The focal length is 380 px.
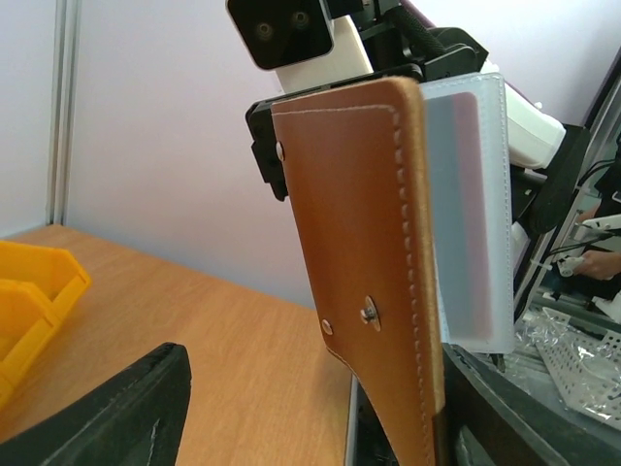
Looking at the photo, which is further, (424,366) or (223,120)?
(223,120)

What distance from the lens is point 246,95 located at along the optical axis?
72.8cm

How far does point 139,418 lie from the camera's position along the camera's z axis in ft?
0.234

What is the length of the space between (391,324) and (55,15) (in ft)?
3.017

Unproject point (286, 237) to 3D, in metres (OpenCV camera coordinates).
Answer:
(-0.043, 0.015, 0.790)

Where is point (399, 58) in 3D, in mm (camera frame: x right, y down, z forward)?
(67, -124, 274)

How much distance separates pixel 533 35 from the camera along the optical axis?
0.621 metres

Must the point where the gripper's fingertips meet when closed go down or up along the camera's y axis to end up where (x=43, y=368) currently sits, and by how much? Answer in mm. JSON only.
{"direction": "down", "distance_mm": 141}

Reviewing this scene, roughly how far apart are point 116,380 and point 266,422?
1.553ft

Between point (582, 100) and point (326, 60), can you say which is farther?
point (582, 100)

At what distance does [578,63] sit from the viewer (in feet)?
2.041

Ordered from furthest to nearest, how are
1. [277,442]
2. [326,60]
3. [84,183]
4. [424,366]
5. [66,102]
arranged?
[84,183] > [66,102] > [277,442] > [326,60] > [424,366]

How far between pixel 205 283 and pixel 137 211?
234 millimetres

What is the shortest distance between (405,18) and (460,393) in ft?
0.835

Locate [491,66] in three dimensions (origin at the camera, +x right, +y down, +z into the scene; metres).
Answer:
(0.155, -0.138, 0.317)

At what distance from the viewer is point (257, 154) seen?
0.223 meters

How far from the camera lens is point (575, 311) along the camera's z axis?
0.980m

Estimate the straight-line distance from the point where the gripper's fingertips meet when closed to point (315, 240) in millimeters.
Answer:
42

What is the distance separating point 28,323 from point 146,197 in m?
0.378

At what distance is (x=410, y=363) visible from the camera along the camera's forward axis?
8.5 centimetres

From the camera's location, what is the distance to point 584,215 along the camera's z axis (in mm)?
672

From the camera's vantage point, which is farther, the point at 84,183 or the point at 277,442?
the point at 84,183

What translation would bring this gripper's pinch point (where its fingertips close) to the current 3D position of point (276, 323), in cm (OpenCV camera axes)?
(-5.9, 14.0, 61.1)

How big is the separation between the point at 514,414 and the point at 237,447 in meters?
0.461

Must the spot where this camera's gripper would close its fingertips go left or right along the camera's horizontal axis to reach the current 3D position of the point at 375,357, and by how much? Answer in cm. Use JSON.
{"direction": "right", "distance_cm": 1.8}

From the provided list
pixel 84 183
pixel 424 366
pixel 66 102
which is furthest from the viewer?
pixel 84 183

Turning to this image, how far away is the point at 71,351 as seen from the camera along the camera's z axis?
51.2 centimetres
